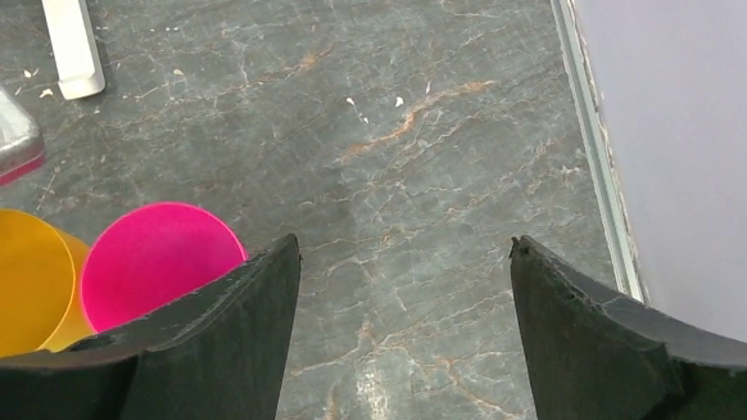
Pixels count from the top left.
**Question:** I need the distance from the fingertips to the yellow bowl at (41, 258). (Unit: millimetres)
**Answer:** 250mm.

